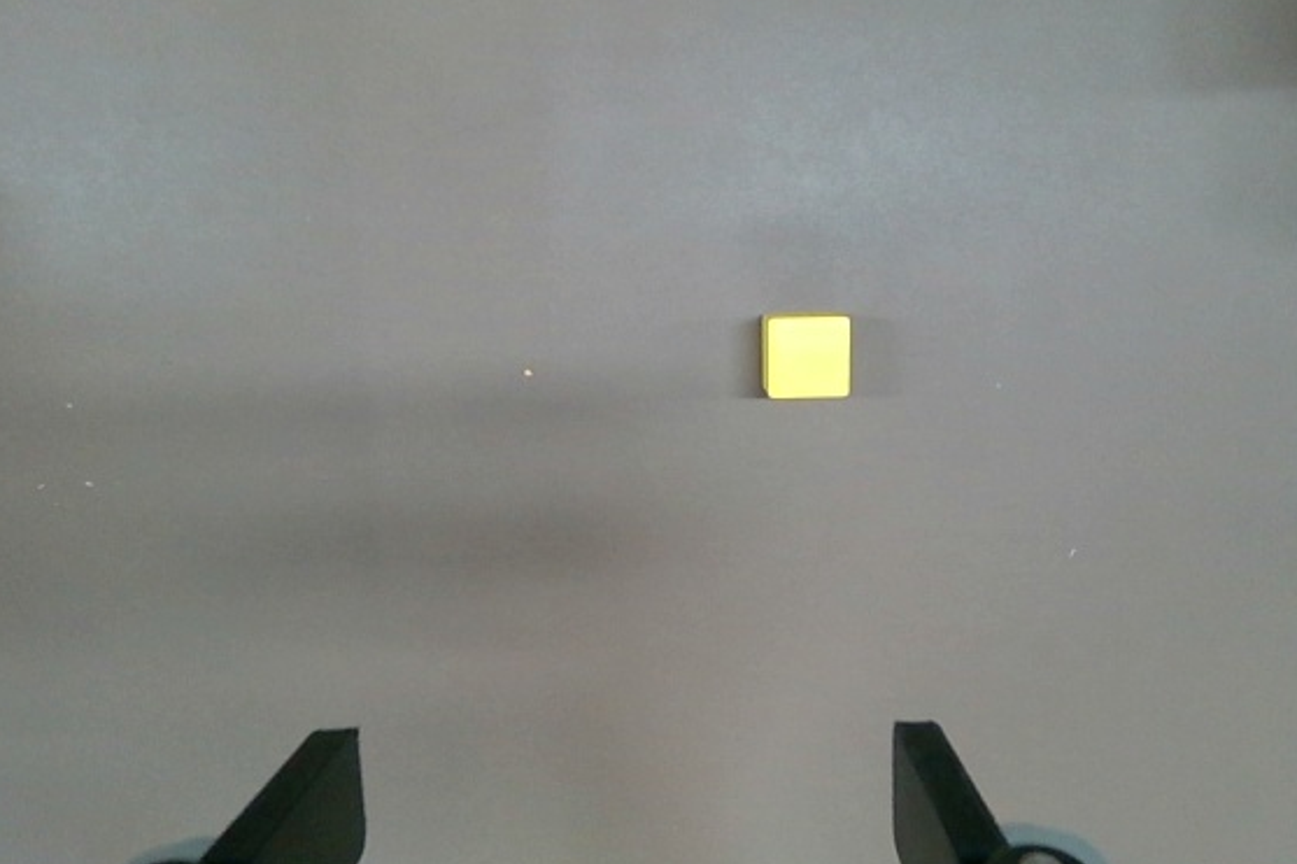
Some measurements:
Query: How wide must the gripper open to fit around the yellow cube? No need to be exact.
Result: approx. 2 inches
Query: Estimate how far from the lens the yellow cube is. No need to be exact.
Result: approx. 22 inches
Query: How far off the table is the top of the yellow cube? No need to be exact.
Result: approx. 2 inches
